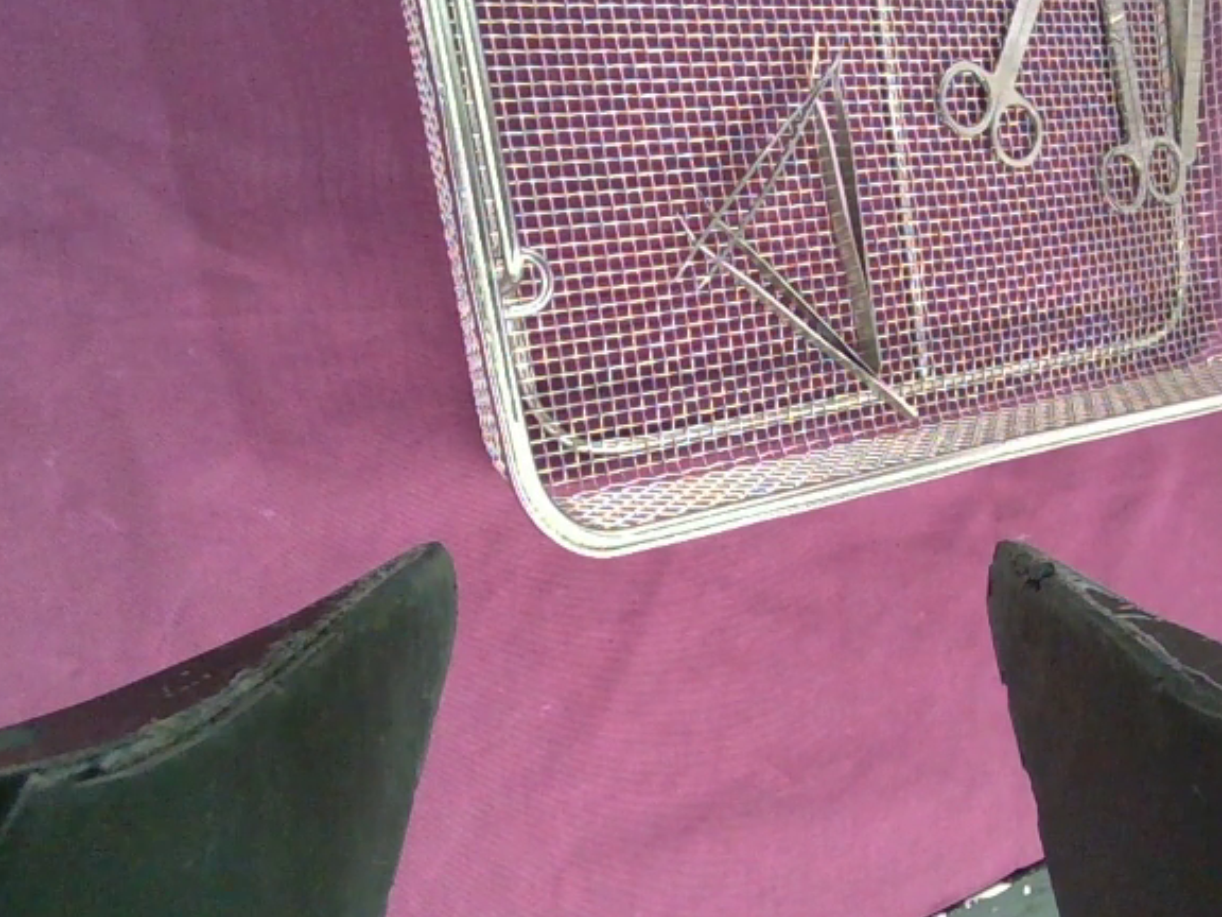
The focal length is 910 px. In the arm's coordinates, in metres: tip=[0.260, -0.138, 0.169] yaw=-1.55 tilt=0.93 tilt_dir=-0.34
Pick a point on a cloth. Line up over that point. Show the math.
Cloth: pixel (153, 417)
Where the gripper would land: (566, 512)
Offset right in the image ≈ -0.100 m
Offset up in the image ≈ 0.025 m
Image right, in the arm's axes = (cos(yaw), sin(yaw)) = (cos(-1.55), sin(-1.55)) = (0.021, -1.000)
Image up, in the arm's axes = (-sin(yaw), cos(yaw)) = (1.000, 0.021)
Move = offset right × image right + offset up × image up = -0.100 × (0.021, -1.000) + 0.025 × (1.000, 0.021) = (0.023, 0.101) m
Target = tip + move = (0.260, -0.138) + (0.023, 0.101) = (0.283, -0.037) m
Length of the move = √(0.023² + 0.101²) = 0.104 m
Lined up before moving (within 0.02 m)? 0.104 ≥ 0.02, so no
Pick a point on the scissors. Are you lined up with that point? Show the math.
Scissors: pixel (998, 79)
Where the gripper would land: (566, 512)
Offset right in the image ≈ 0.190 m
Offset up in the image ≈ 0.157 m
Image right, in the arm's axes = (cos(yaw), sin(yaw)) = (cos(-1.55), sin(-1.55)) = (0.021, -1.000)
Image up, in the arm's axes = (-sin(yaw), cos(yaw)) = (1.000, 0.021)
Move = offset right × image right + offset up × image up = 0.190 × (0.021, -1.000) + 0.157 × (1.000, 0.021) = (0.161, -0.187) m
Target = tip + move = (0.260, -0.138) + (0.161, -0.187) = (0.421, -0.325) m
Length of the move = √(0.161² + (-0.187)²) = 0.247 m
Lined up (within 0.02 m)? 0.247 ≥ 0.02, so no
